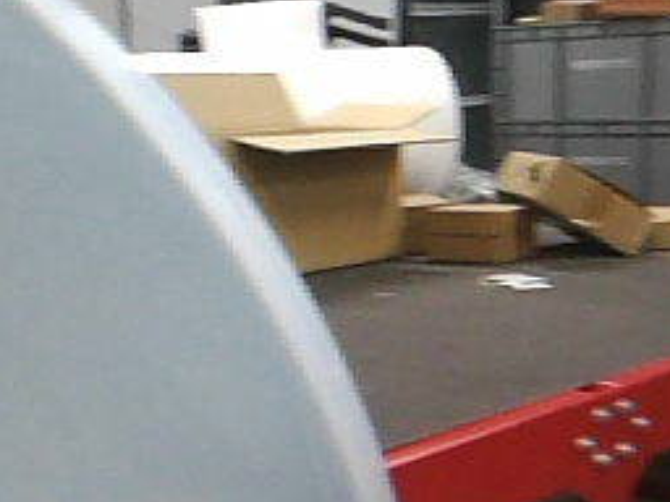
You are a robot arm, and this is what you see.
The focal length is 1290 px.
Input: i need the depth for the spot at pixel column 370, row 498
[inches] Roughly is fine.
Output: 4in
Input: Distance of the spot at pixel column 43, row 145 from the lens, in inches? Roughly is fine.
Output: 5in
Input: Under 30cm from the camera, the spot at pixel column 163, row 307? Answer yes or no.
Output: Yes
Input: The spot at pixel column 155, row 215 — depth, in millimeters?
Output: 121mm
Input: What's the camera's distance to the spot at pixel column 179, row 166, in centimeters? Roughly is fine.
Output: 12cm
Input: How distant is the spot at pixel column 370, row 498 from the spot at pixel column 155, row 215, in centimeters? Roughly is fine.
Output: 3cm
